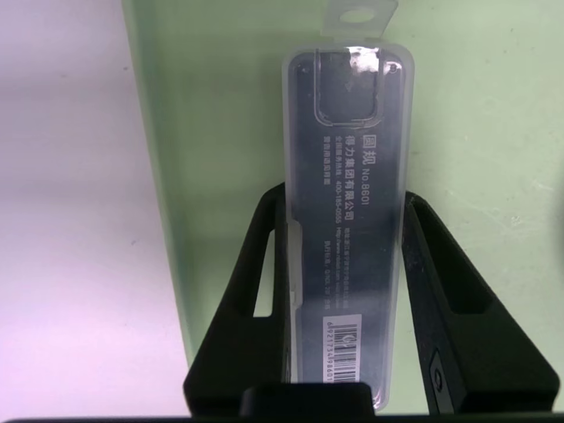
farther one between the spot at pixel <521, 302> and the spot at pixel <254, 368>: the spot at pixel <521, 302>
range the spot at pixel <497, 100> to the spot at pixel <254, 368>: 10.2 cm
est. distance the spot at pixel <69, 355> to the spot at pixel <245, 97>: 13.5 cm
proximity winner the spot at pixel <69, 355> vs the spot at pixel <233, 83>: the spot at pixel <233, 83>
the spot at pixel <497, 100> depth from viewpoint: 11.0 cm
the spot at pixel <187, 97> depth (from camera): 12.3 cm
